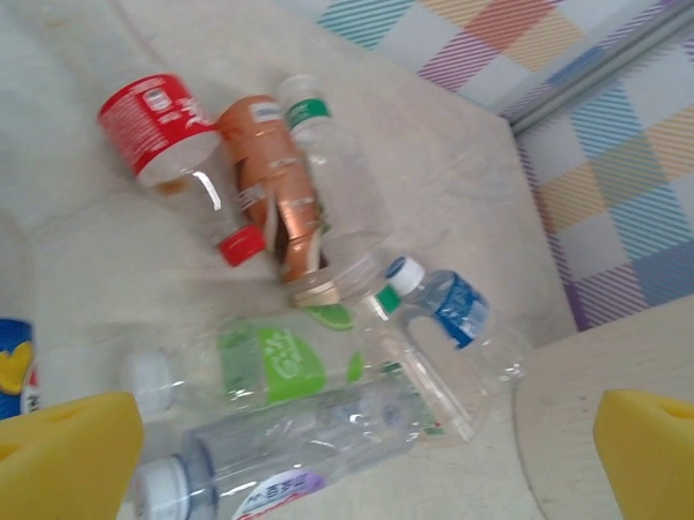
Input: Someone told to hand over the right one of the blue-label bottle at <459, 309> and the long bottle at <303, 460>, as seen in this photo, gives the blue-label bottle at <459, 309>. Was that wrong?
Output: no
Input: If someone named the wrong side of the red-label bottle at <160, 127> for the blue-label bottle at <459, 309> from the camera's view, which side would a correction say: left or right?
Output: right
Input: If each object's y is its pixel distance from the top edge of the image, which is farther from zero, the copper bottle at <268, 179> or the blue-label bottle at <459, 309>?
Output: the blue-label bottle
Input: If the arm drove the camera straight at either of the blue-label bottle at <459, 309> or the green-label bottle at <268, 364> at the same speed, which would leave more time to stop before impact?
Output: the blue-label bottle
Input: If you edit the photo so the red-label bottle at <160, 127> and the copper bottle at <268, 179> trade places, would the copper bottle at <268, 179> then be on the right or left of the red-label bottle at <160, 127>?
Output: left
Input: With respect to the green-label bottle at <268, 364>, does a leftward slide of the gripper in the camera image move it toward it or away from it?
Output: toward it
